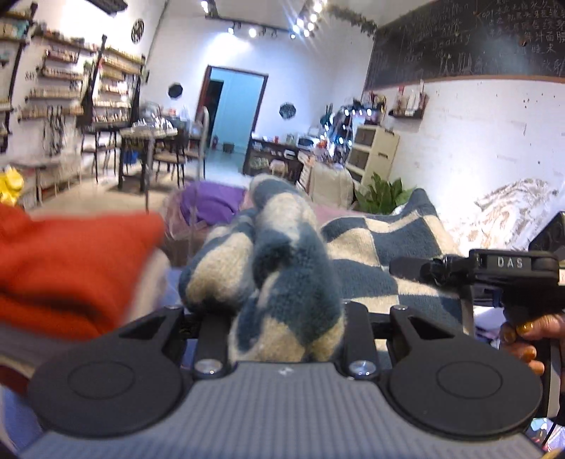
- Tell me the distance from the camera to the spot at pixel (426, 143). (Unit: feet) Return JSON.
- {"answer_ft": 6.9}
- Where along the depth axis is the spot at pixel (459, 115), counting from the camera, in feet? Return JSON.
- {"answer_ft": 5.6}
- Measure the straight-line distance from the spot at pixel (372, 46) to the spot at pixel (426, 143). (Unit: feet) Return JSON.
- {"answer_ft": 8.2}
- Compare the depth of the spot at pixel (407, 84) and the spot at pixel (372, 46); which is closer to the camera? Return JSON.
- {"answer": "spot at pixel (407, 84)"}
